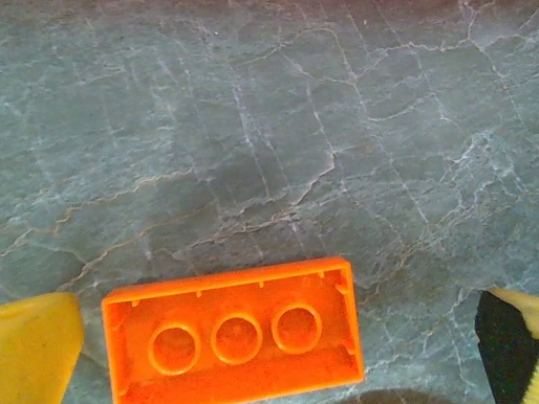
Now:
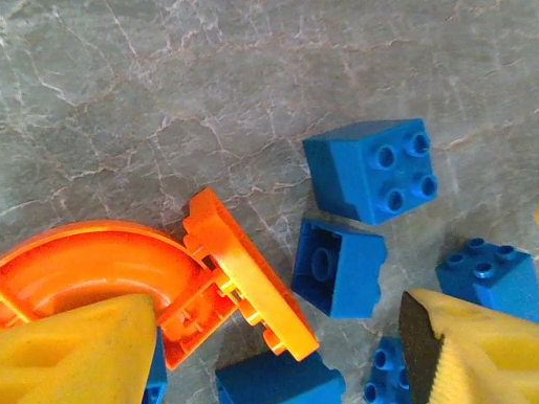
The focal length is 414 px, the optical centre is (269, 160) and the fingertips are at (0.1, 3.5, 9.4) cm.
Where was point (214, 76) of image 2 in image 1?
[514, 233]
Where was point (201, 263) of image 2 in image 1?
out of view
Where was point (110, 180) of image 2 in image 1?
[406, 369]
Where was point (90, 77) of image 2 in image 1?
[380, 254]
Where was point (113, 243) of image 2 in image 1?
out of view
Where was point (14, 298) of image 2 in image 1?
out of view
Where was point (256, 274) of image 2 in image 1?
out of view
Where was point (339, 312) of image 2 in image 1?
out of view
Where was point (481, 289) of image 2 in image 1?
out of view
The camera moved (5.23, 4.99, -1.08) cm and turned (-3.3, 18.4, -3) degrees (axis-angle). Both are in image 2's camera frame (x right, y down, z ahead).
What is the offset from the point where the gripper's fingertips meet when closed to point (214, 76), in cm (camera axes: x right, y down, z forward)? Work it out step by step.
In image 1: (514, 233)
Lens distortion: small
Without the rotation = (514, 233) rotated by (3.3, -18.4, 3) degrees = (355, 209)
Disparity in x = 355 - 214 = 141 px
Pixels from centre = 355 - 269 = 86 px
Depth = (focal length * move right - pixels from centre * move ahead) / disparity = (414 * 5.23 - 86 * (-1.08)) / 141 = (2165.22 - (-92.88)) / 141 = 2258.1 / 141 = 16.0 cm
Right of the camera = (x - centre x) * depth / focal length = (214 - 269) * 16.0 / 414 = -2.1 cm
Down from the camera = (y - centre y) * depth / focal length = (76 - 160) * 16.0 / 414 = -3.2 cm
From the fingertips = (right, down, depth) - fingertips = (-2.1, -3.2, 16.0) - (0.1, 3.5, 9.4) = (-2.2, -6.7, 6.6) cm
Between the fingers? no
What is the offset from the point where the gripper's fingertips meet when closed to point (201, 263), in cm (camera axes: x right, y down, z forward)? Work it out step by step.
In image 1: out of view, so can't triangulate
Estimated depth ≈ 14.6 cm
Right of the camera = (x - centre x) * depth / focal length = (201 - 269) * 14.6 / 414 = -2.4 cm
Down from the camera = (y - centre y) * depth / focal length = (263 - 160) * 14.6 / 414 = 3.6 cm
From the fingertips = (right, down, depth) - fingertips = (-2.4, 3.6, 14.6) - (0.1, 3.5, 9.4) = (-2.5, 0.1, 5.2) cm
Between the fingers? no
